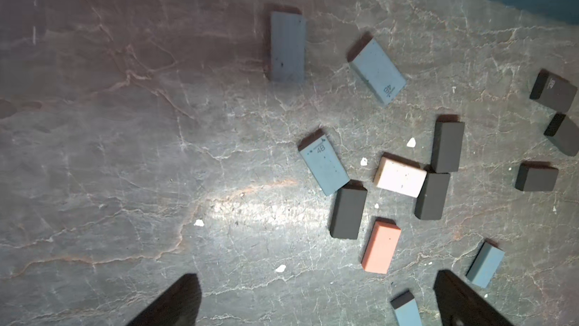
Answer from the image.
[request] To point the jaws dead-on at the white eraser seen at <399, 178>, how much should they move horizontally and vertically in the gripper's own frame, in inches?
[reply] 2.9 right / 1.3 down
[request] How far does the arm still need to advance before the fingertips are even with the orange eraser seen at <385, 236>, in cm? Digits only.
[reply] 10.3
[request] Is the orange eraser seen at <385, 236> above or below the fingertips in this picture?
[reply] above
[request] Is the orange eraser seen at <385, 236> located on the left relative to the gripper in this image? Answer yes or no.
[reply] no
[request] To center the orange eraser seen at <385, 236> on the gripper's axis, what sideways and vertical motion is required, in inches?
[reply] 2.5 right / 3.2 down
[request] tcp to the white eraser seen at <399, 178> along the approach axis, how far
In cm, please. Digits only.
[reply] 11.8
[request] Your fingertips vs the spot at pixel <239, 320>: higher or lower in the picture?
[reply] higher
